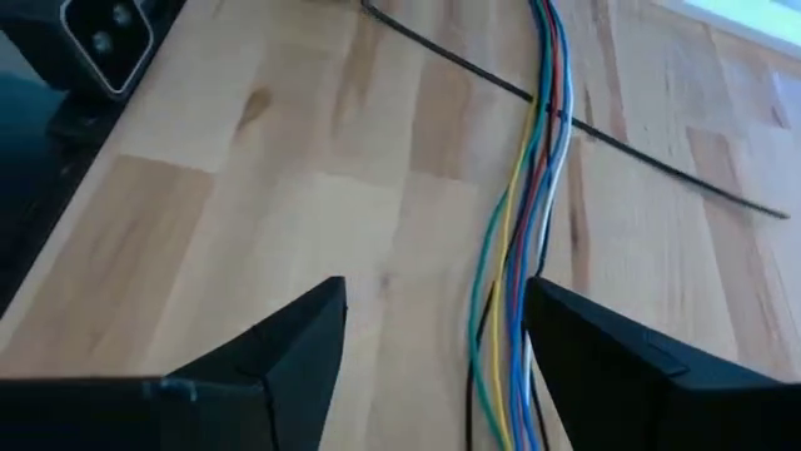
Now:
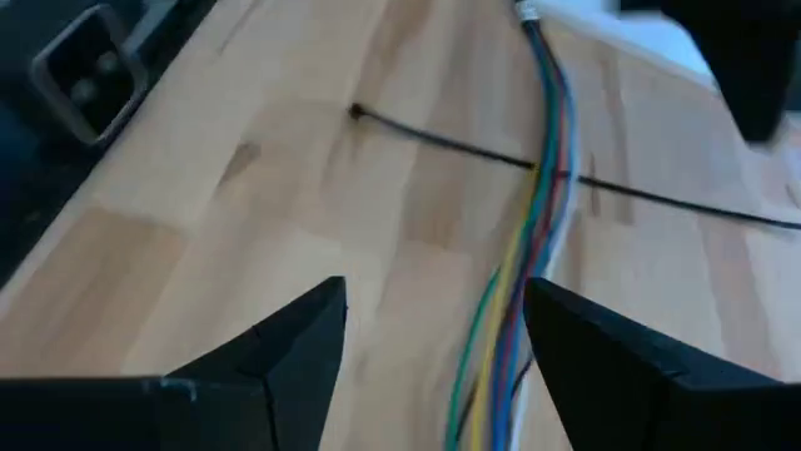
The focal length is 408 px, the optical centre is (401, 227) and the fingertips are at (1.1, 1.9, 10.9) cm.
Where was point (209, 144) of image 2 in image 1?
[222, 93]
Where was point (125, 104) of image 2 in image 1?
[141, 57]
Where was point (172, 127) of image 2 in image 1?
[186, 78]
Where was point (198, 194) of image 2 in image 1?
[217, 141]
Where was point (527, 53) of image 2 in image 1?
out of view
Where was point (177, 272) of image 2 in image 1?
[207, 212]
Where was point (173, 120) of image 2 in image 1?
[186, 72]
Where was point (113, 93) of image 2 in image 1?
[128, 45]
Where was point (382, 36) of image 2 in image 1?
out of view
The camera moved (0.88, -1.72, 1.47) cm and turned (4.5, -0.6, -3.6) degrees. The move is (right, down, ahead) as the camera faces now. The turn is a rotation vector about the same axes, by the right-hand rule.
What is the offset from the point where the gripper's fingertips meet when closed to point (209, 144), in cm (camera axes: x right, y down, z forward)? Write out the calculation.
Same point in image 1: (222, 93)
Lens distortion: small
With the camera's turn undone = (222, 93) rotated by (-4.5, 0.6, 3.6) degrees = (239, 118)
Disparity in x = 239 - 209 = 30 px
Pixels from centre = 239 - 401 = -162 px
Depth = (focal length * move right - pixels from centre * move ahead) / disparity = (408 * 0.88 - (-162) * 1.47) / 30 = (359.04 - (-238.14)) / 30 = 597.18 / 30 = 19.9 cm
Right of the camera = (x - centre x) * depth / focal length = (209 - 401) * 19.9 / 408 = -9.4 cm
Down from the camera = (y - centre y) * depth / focal length = (144 - 227) * 19.9 / 408 = -4.0 cm
Offset = (right, down, depth) - fingertips = (-9.4, -4.0, 19.9) - (1.1, 1.9, 10.9) = (-10.5, -5.9, 9.0) cm
Between the fingers? no
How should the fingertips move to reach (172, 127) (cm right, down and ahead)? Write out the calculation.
Same point in image 1: (186, 78)
Lens distortion: small
With the camera's turn undone = (186, 78) rotated by (-4.5, 0.6, 3.6) degrees = (205, 102)
Disparity in x = 205 - 172 = 33 px
Pixels from centre = 205 - 401 = -196 px
Depth = (focal length * move right - pixels from centre * move ahead) / disparity = (408 * 0.88 - (-196) * 1.47) / 33 = (359.04 - (-288.12)) / 33 = 647.16 / 33 = 19.6 cm
Right of the camera = (x - centre x) * depth / focal length = (172 - 401) * 19.6 / 408 = -11.0 cm
Down from the camera = (y - centre y) * depth / focal length = (127 - 227) * 19.6 / 408 = -4.8 cm
Offset = (right, down, depth) - fingertips = (-11.0, -4.8, 19.6) - (1.1, 1.9, 10.9) = (-12.1, -6.7, 8.7) cm
Between the fingers? no
